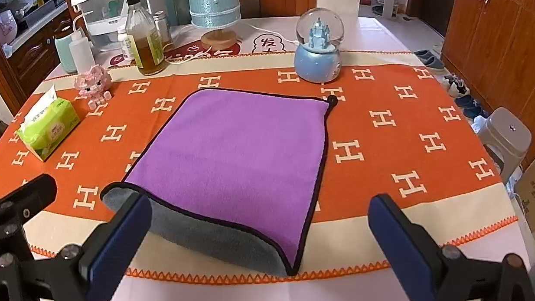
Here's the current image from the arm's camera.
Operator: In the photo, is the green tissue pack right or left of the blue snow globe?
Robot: left
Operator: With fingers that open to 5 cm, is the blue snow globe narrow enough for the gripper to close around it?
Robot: nope
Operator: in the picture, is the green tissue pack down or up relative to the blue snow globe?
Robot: down
